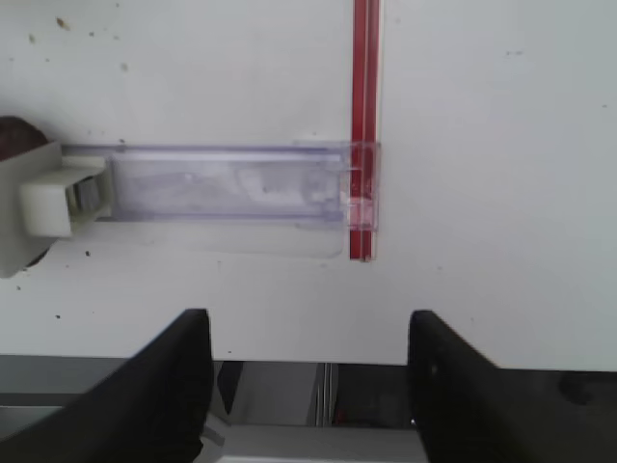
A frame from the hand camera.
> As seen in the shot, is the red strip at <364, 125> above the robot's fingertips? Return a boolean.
True
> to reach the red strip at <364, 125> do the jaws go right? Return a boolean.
True
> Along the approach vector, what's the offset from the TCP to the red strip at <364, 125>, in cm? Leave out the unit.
10.0
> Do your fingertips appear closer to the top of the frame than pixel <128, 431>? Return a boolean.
True
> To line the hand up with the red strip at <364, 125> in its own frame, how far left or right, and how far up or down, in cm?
2.4 right and 3.7 up
